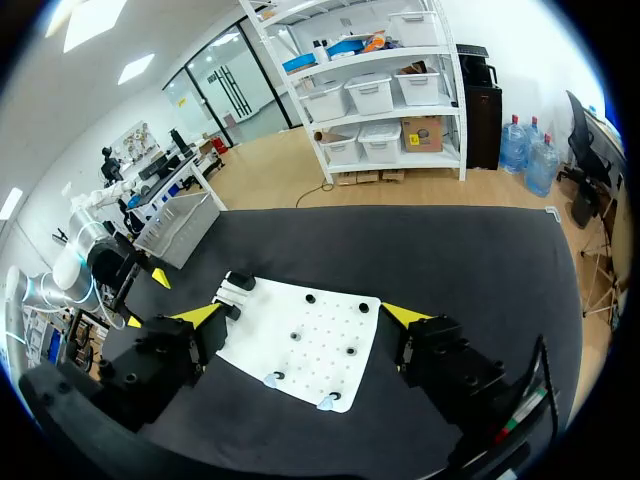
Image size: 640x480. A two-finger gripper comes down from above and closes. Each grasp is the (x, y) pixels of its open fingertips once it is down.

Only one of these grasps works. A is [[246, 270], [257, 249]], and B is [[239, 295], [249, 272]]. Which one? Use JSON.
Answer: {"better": "B", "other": "misses"}

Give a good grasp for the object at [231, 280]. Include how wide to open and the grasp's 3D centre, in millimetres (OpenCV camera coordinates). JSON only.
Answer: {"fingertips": [[236, 300], [252, 267]], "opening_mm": 70, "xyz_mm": [-112, 90, 359]}

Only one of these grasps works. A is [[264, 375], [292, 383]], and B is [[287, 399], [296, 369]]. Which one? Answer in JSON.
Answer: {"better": "A", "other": "misses"}

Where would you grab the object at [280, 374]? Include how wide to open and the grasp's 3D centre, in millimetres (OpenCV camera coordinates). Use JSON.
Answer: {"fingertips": [[272, 401], [282, 358]], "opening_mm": 64, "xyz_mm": [-39, 190, 224]}

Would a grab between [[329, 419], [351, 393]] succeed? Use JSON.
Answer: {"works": false, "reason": "slips"}

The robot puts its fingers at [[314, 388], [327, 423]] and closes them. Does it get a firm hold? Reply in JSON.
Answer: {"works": true}

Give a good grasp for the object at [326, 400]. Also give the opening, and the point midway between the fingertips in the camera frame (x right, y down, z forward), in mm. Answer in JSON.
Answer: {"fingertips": [[321, 416], [339, 384]], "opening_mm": 48, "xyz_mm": [27, 196, 189]}

